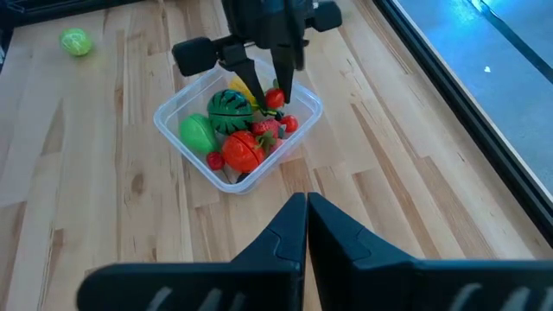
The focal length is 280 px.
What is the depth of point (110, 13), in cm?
57.0
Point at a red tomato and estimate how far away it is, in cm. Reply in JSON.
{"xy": [275, 93], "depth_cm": 35.5}
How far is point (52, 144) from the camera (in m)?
0.428
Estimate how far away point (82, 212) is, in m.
0.375
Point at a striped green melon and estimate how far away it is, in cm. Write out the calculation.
Pixel: (229, 107)
Opposite edges: (209, 117), (250, 105)
Size in the image = √((250 − 209)² + (117 − 105)²) = 43 px
Actual size ≈ 5.8 cm
Depth = focal length × actual size ÷ size in the image = 280 × 5.8 ÷ 43 = 37.8 cm
